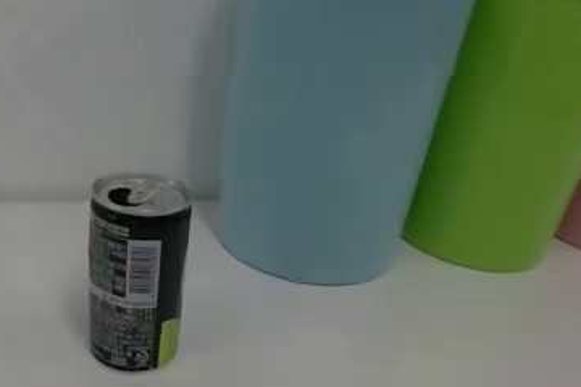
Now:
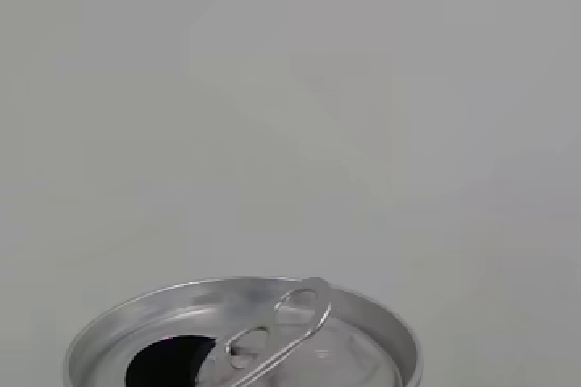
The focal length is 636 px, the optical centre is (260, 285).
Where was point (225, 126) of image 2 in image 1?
out of view
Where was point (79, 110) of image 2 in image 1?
out of view
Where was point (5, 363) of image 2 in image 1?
out of view
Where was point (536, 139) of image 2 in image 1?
out of view
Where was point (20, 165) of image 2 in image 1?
out of view
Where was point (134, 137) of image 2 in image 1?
out of view
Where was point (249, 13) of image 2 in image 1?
out of view
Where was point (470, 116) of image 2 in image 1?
out of view
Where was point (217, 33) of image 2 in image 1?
out of view
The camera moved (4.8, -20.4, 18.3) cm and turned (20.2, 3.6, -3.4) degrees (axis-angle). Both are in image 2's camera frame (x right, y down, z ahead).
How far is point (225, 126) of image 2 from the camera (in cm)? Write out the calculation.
Match in image 1: out of view, so can't triangulate
Depth by eye: about 32.6 cm
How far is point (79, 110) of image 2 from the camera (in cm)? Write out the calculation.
Match in image 1: out of view, so can't triangulate
Depth by eye: about 30.0 cm
